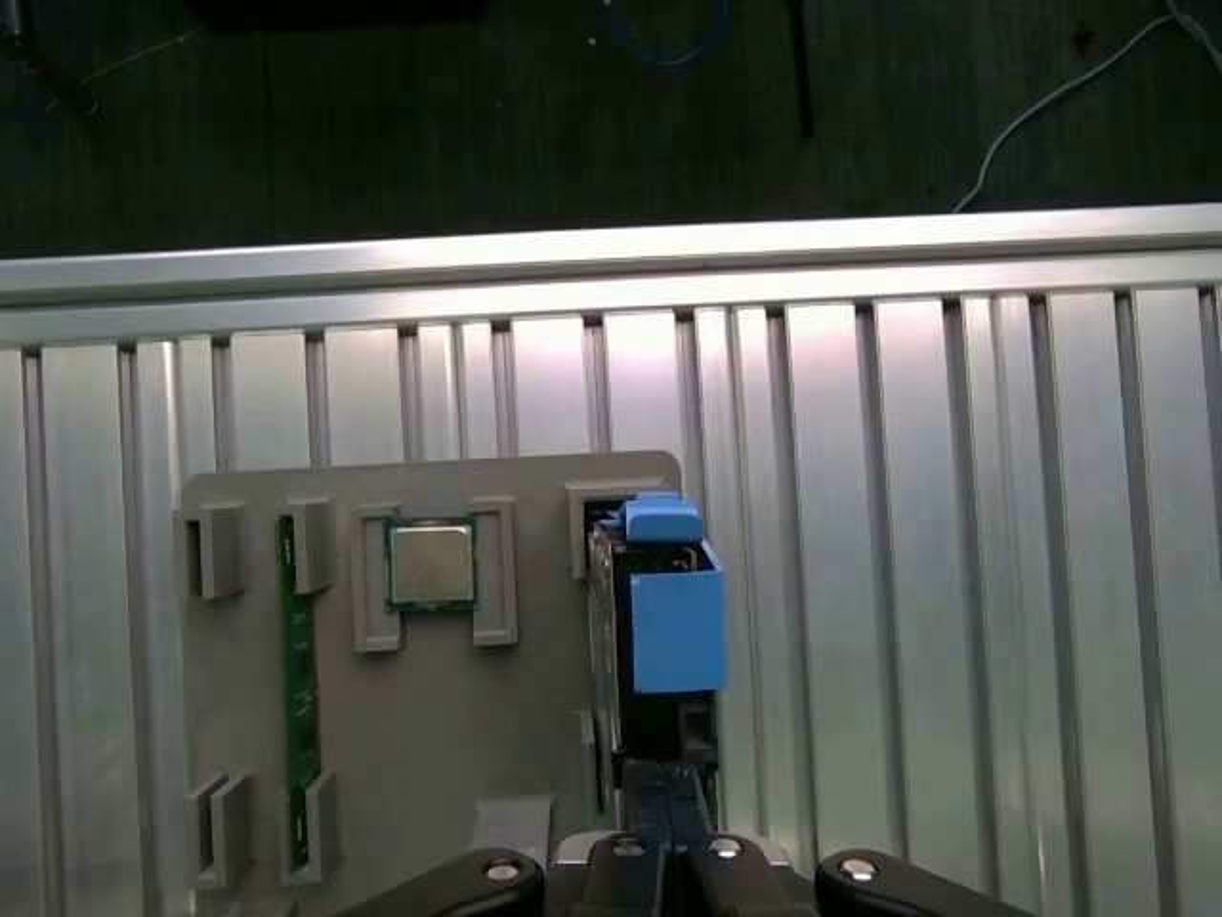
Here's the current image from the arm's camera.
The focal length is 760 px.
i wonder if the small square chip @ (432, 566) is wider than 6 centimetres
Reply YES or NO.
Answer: NO.
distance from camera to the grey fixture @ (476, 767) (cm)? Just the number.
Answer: 31
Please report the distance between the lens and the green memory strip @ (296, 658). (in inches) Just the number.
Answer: 11
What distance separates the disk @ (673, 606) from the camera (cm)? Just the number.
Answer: 16
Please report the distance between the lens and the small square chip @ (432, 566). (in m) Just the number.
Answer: 0.30
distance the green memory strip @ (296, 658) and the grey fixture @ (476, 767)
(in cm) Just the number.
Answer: 8
